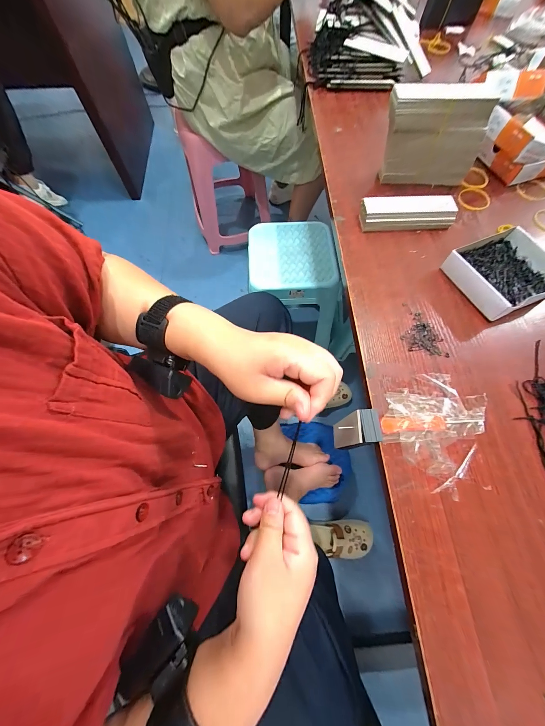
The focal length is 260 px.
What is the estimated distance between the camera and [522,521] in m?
0.230

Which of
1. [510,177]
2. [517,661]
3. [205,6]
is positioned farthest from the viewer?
[205,6]

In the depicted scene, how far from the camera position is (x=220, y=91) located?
29.03 inches

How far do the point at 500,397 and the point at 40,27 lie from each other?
204.1 cm

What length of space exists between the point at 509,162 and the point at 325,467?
2.321 feet

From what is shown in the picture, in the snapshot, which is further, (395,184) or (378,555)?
(378,555)

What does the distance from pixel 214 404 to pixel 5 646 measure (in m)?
0.328

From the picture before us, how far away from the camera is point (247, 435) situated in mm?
988

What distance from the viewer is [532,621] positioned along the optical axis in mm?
204

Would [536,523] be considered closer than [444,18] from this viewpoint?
Yes

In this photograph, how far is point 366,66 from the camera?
0.510 meters

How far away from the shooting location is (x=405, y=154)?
14.64 inches

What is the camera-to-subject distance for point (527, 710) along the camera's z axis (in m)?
0.183

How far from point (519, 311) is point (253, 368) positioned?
1.149 ft

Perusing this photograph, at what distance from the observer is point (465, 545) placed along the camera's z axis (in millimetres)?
222

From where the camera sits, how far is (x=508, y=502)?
0.771ft

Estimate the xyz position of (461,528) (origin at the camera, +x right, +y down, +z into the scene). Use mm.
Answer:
(167, 146, 226)

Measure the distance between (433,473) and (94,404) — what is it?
0.975 feet

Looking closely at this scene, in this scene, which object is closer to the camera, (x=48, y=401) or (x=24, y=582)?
(x=24, y=582)

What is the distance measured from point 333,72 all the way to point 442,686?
897 millimetres

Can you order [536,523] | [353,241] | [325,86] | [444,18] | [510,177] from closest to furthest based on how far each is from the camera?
[536,523] → [353,241] → [510,177] → [325,86] → [444,18]

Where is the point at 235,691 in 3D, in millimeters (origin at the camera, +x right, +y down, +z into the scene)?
(-27, 235, 183)

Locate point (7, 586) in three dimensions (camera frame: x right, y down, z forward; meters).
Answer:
(-0.125, 0.106, 0.121)
